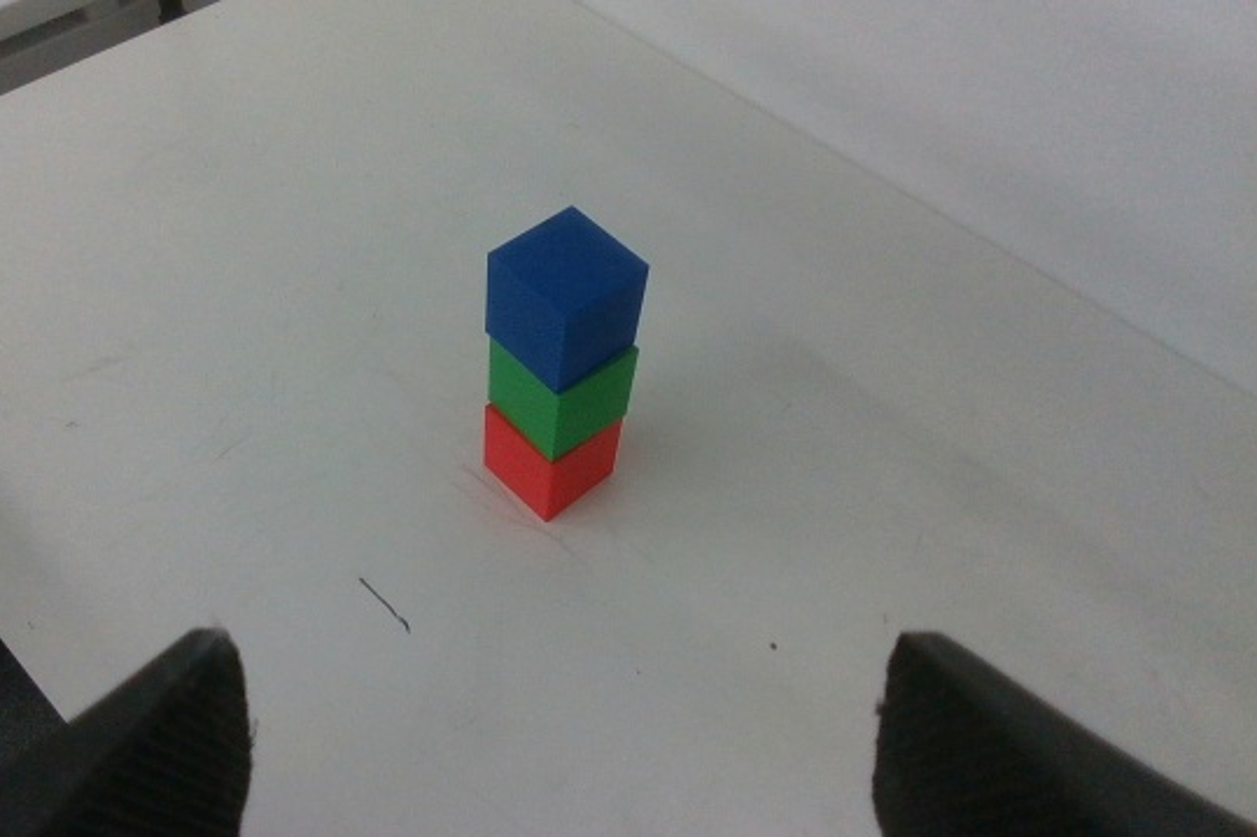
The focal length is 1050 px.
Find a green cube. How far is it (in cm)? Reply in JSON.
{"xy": [553, 418], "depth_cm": 47.5}
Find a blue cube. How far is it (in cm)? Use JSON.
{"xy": [565, 299], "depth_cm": 42.0}
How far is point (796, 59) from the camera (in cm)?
74.2
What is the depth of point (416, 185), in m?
0.69
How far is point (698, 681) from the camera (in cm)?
49.9
